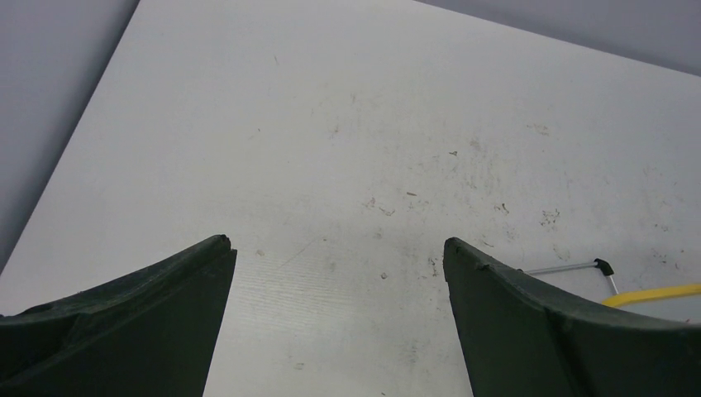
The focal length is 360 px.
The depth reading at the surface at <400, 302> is 38.7 cm.
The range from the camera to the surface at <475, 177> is 47.0 cm.
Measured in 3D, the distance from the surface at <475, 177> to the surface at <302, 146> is 22.9 cm.
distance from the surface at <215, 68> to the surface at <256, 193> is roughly 18.6 cm
